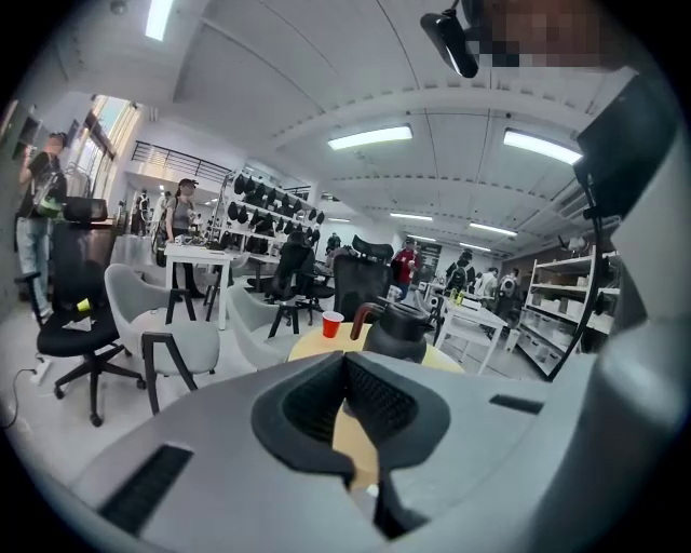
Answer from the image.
camera-to-cup seen at (x=330, y=323) distance: 0.54 metres
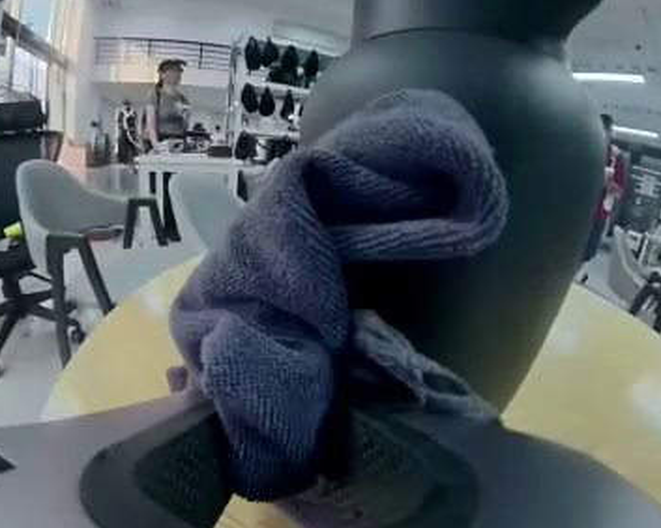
camera-to-spot at pixel (x=188, y=113) distance: 1.95 metres
